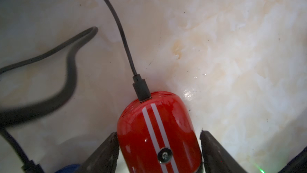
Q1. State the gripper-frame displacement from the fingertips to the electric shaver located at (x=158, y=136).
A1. right: 0.0 centimetres / up: 2.4 centimetres / back: 1.4 centimetres

